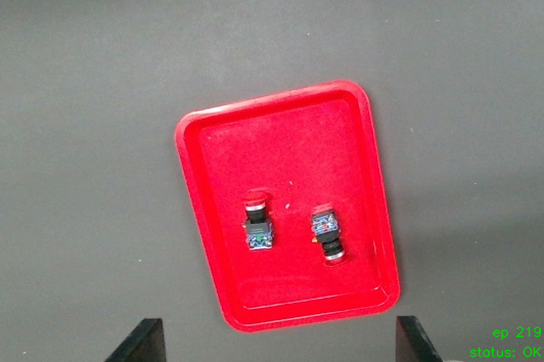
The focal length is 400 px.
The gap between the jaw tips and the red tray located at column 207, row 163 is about 43.8 cm.
